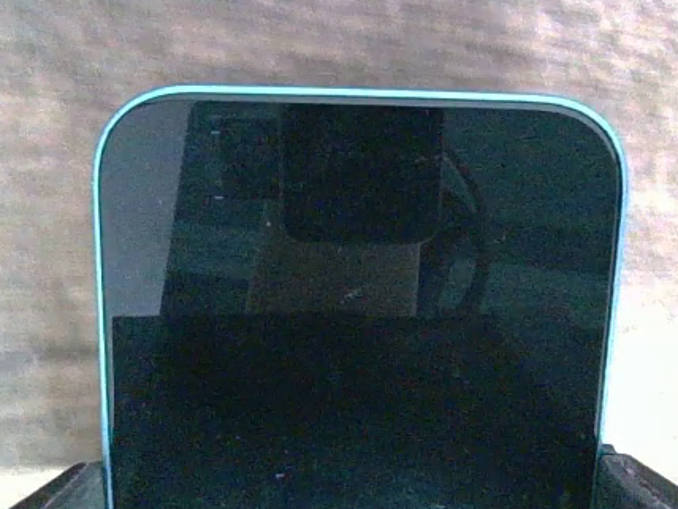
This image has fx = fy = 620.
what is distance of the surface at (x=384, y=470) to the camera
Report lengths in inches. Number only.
3.4

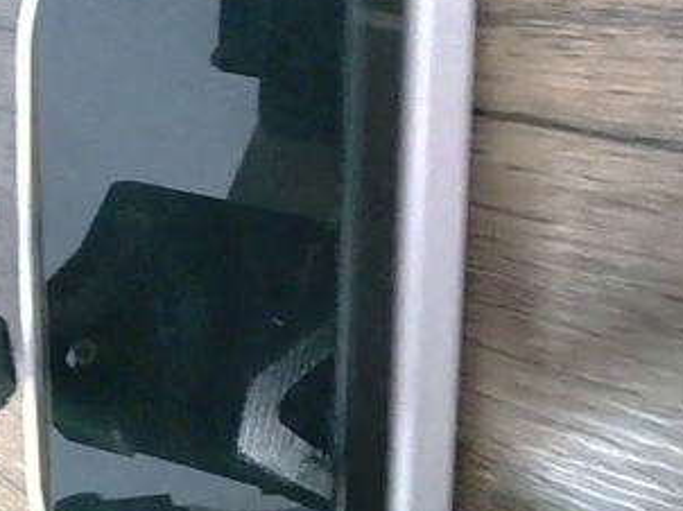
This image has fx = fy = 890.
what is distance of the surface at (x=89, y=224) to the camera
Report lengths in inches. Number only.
4.9

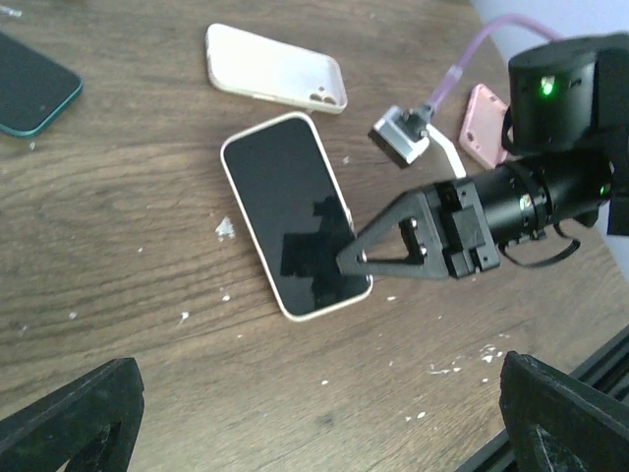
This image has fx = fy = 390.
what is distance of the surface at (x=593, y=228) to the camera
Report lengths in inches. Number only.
24.4

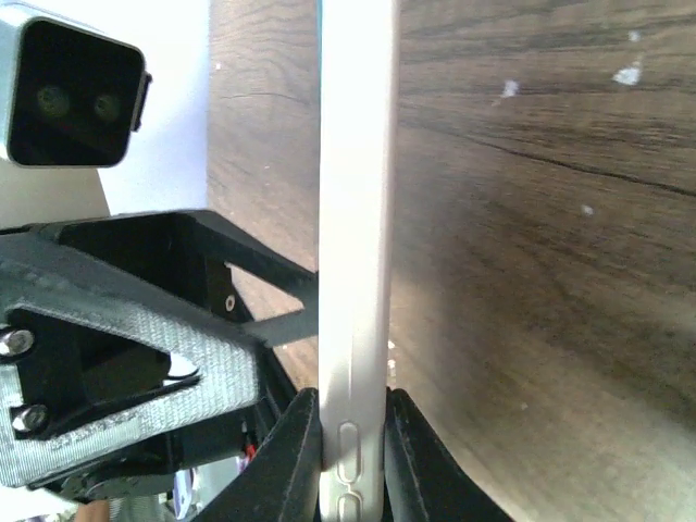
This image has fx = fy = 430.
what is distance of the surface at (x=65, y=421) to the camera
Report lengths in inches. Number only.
4.5

